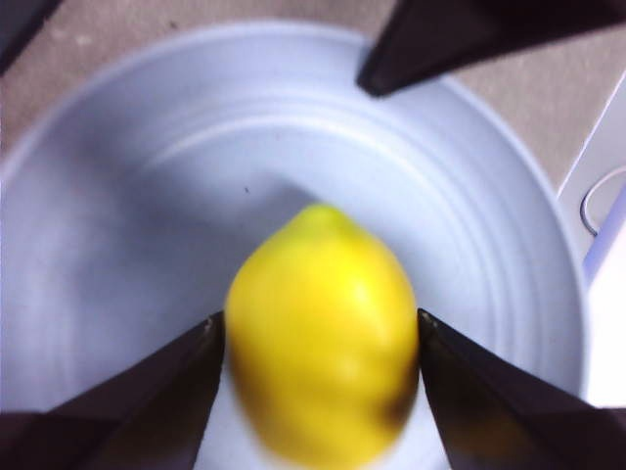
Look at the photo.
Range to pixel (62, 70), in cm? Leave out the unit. 26.5
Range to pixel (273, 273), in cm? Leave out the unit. 11.2
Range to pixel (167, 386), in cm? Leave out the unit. 9.2
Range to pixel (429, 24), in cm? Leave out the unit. 11.8
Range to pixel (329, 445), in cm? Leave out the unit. 10.8
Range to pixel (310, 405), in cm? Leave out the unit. 10.6
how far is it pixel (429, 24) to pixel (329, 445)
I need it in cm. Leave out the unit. 11.0
